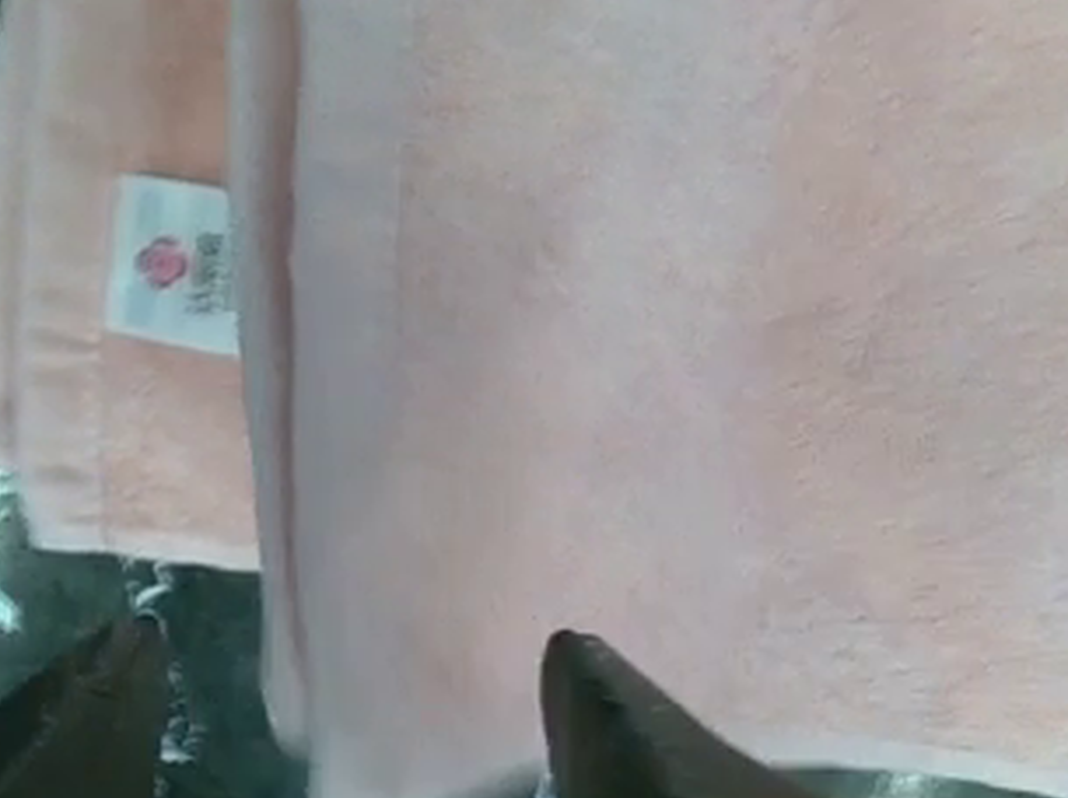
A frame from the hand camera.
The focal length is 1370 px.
1. Roughly how far is the small white label located at (173, 225) from the salmon-pink terry towel located at (859, 162) in the actual scene?
a) 12.1cm
b) 24.0cm
a) 12.1cm
2. The small white label: how wide?
2.2cm
